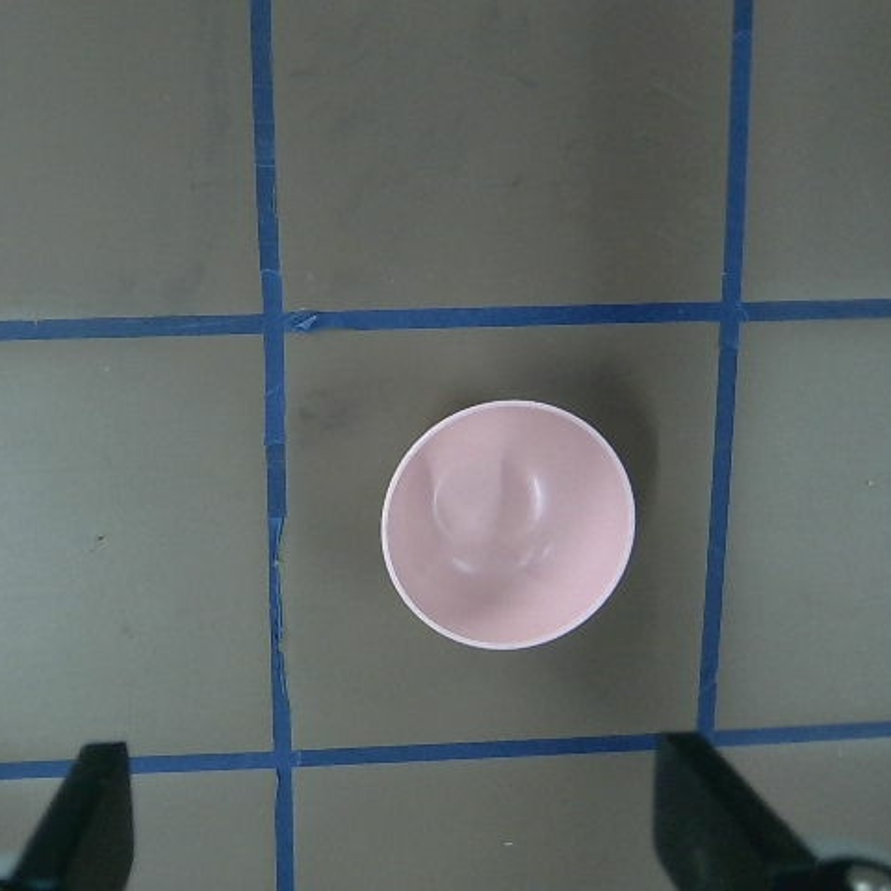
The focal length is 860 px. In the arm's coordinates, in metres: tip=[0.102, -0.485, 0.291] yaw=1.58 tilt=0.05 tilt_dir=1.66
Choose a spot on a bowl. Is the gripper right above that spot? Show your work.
Bowl: at (509, 524)
Going straight down, the gripper lands at: (322, 503)
Error right in the picture ~ 0.097 m
Error up in the picture ~ -0.013 m
Picture right, in the arm's axes = (cos(yaw), sin(yaw)) = (cos(1.58), sin(1.58)) = (-0.009, 1.000)
Picture up, in the arm's axes = (-sin(yaw), cos(yaw)) = (-1.000, -0.009)
Move = error right * picture right + error up * picture up = 0.097 * (-0.009, 1.000) + (-0.013) * (-1.000, -0.009) = (0.012, 0.097) m
Target = tip + move = (0.102, -0.485) + (0.012, 0.097) = (0.114, -0.388) m
Distance to move = sqrt(0.012**2 + 0.097**2) = 0.098 m
Lined up (within 0.02 m)? 0.098 >= 0.02, so no
